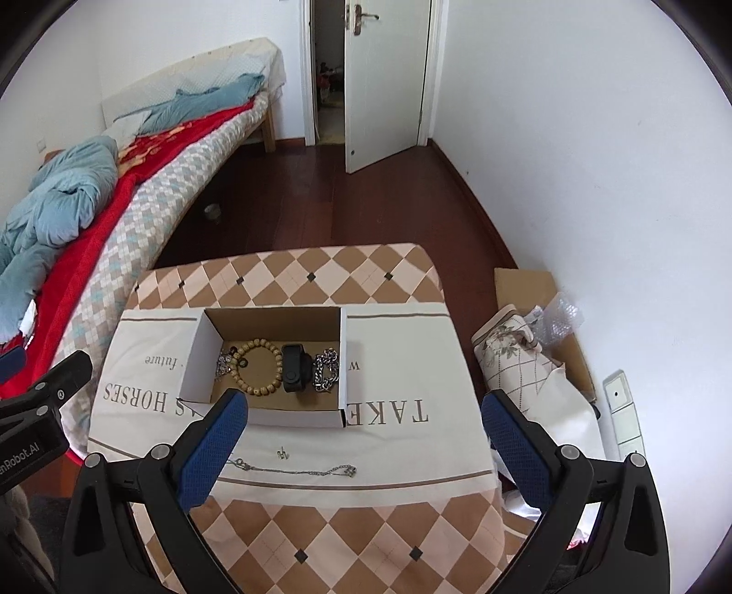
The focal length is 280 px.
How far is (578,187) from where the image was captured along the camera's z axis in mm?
583

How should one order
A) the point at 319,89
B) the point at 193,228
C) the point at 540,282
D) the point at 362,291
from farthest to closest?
the point at 319,89 → the point at 193,228 → the point at 540,282 → the point at 362,291

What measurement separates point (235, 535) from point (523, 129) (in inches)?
51.93

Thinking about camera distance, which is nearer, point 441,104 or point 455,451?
point 455,451

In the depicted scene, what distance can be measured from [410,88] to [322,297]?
1.825 meters

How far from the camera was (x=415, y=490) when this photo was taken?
25.7cm

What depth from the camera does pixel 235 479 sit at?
0.254m

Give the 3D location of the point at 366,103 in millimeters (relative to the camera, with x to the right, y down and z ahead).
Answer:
(16, -1156, 1268)

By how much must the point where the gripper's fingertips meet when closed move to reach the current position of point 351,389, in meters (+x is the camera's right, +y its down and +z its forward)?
(-0.016, 0.058, 0.201)

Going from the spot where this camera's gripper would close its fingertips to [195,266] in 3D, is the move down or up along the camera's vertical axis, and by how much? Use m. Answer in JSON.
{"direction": "up", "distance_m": 0.118}

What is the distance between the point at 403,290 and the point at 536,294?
53.9 cm

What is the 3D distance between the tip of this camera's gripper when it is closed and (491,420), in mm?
59

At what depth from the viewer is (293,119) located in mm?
1685

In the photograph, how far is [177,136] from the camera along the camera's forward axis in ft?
3.104

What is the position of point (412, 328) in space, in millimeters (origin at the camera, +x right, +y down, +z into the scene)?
(67, 25, 383)

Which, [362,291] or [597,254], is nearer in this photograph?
[362,291]

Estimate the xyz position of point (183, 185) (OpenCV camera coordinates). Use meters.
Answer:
(-0.565, -0.394, 0.689)

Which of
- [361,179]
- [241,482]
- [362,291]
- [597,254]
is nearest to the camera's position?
[241,482]

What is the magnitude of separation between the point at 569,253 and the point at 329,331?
0.772 m

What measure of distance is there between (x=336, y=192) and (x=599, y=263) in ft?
4.190

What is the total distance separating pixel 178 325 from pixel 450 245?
3.601 feet

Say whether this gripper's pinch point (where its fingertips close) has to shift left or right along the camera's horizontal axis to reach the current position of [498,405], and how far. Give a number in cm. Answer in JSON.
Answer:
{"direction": "right", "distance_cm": 4.8}

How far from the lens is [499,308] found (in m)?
0.714

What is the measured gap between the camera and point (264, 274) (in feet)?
1.434

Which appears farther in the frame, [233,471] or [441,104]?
[441,104]

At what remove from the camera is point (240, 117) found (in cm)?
107.3

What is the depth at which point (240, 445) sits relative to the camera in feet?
0.913
